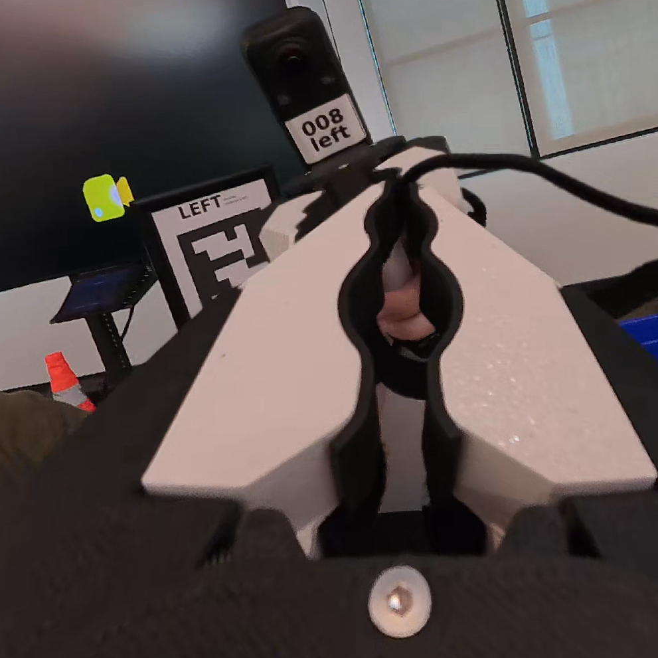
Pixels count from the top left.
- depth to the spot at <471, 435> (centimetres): 7.1
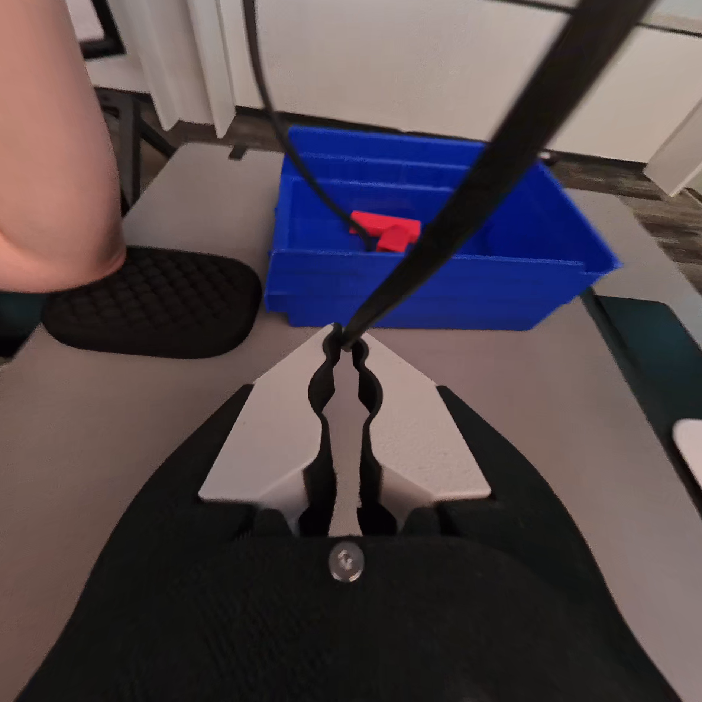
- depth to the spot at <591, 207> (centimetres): 50.5
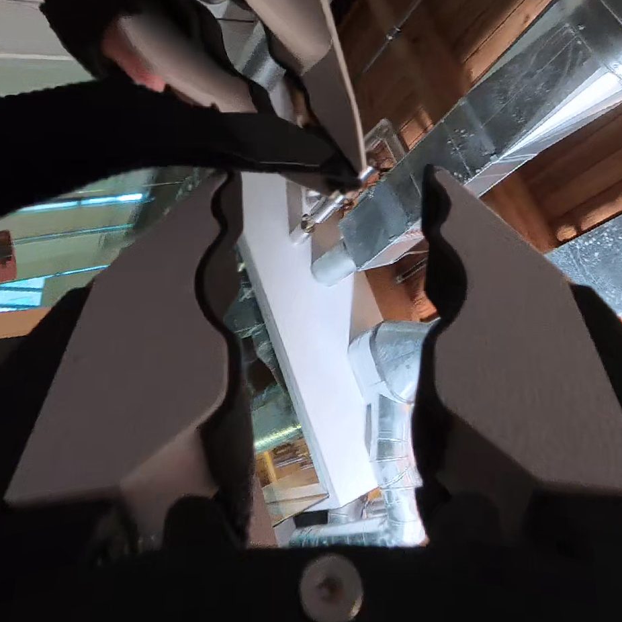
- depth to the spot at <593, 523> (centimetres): 6.3
